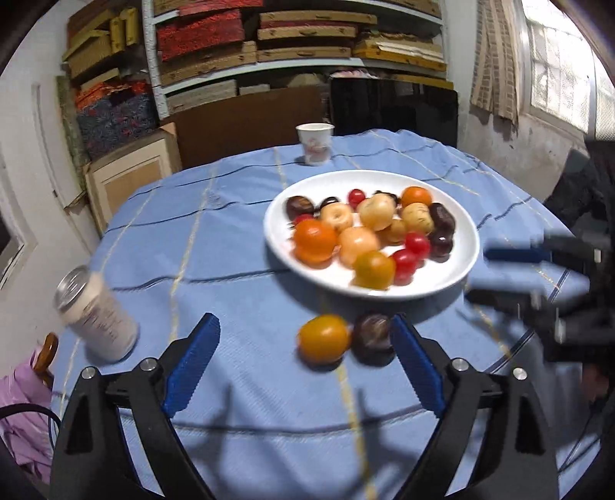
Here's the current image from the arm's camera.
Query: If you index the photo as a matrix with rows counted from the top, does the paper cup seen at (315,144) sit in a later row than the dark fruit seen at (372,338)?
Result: No
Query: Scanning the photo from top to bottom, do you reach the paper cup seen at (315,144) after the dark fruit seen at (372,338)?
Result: No
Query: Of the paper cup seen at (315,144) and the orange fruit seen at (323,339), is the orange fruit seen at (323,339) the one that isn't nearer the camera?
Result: No
